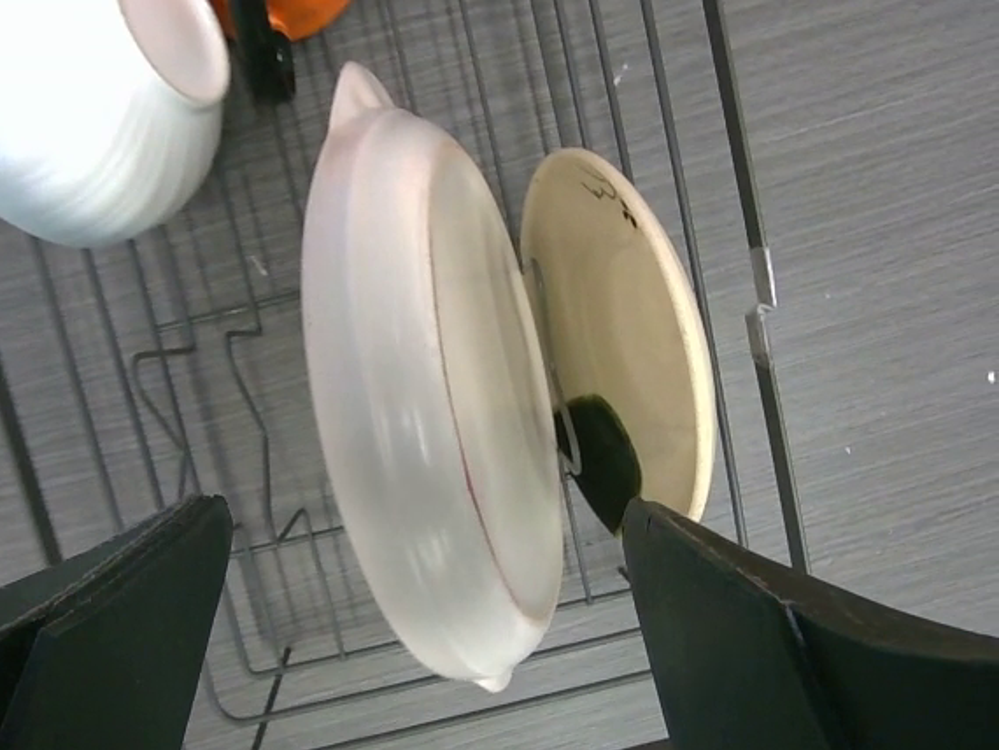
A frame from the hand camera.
Query: If this photo were printed on thin paper, held up to a light and viewed from the back, on which side would the dish rack located at <319, 735> be: left or right? Answer in JSON.
Result: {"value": "right"}
Query: Were the photo reflected across its horizontal midline, where would the small white bowl located at <70, 113> end up, left or right? Answer in JSON.
Result: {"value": "left"}
